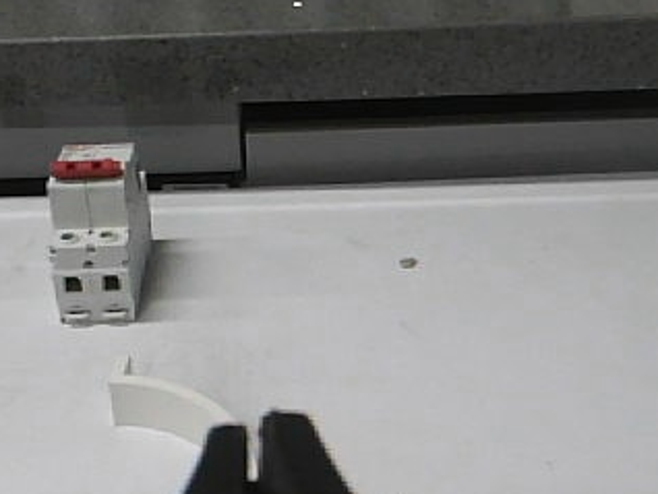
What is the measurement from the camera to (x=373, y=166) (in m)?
0.593

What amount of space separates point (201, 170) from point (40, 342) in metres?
0.169

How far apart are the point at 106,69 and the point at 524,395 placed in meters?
0.279

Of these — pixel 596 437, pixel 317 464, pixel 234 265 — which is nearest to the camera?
pixel 317 464

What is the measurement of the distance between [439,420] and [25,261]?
0.238m

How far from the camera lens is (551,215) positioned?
55.4 centimetres

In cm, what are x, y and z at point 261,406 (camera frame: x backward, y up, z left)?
(-41.8, -6.5, 2.8)

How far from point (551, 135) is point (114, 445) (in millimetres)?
317

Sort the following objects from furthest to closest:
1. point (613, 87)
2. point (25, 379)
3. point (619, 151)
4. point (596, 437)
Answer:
point (619, 151) > point (613, 87) > point (25, 379) > point (596, 437)

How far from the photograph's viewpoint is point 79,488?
0.375m

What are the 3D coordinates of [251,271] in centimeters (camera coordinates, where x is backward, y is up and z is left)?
(-50.8, -1.2, 3.9)

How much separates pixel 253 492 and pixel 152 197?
49.7 centimetres

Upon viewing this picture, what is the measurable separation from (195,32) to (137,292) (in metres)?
0.150

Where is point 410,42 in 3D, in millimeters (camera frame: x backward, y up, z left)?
(-539, 108, -43)

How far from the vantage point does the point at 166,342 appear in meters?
0.458

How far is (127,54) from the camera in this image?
0.537m

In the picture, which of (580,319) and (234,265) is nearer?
(580,319)

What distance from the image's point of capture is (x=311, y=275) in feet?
1.658

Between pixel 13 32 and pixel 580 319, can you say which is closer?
pixel 580 319

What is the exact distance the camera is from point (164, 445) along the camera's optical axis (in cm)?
39.6

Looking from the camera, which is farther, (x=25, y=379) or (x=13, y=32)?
(x=13, y=32)

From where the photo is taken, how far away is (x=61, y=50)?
0.533 metres

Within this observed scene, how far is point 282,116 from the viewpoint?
1.924 ft
